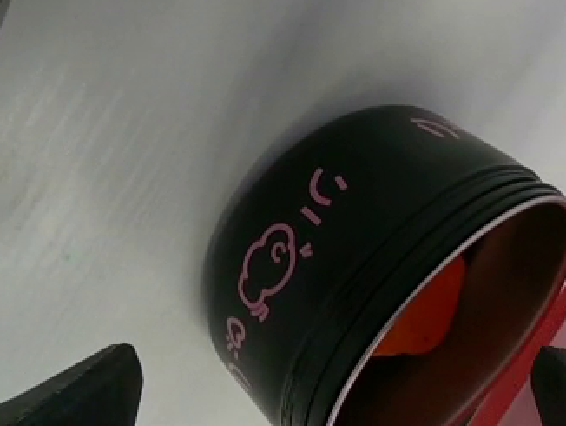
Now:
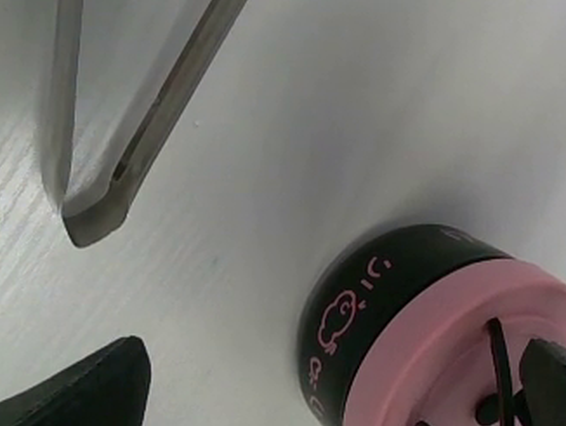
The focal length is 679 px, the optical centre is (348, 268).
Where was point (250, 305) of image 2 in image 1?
[141, 262]
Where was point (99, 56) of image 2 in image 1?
out of view
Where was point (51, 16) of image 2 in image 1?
out of view
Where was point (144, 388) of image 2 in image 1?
on the gripper
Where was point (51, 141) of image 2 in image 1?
out of view
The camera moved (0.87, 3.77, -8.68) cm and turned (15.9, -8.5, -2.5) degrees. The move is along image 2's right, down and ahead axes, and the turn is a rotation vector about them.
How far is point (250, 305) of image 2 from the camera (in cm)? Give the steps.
In image 1: (141, 262)
Lens distortion: small
With the camera's turn undone = (141, 262) rotated by (-15.9, 8.5, 2.5) degrees = (239, 445)
Parallax in y = 445 - 305 = 140 px
Pixels from centre = 445 - 268 = 177 px
Depth = (focal length × move down - pixels from centre × move ahead) / parallax = (679 × 3.77 - 177 × (-8.68)) / 140 = (2559.83 - (-1536.36)) / 140 = 4096.19 / 140 = 29.3 cm
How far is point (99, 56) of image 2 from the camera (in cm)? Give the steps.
In image 1: out of view, so can't triangulate
Depth ≈ 21.9 cm
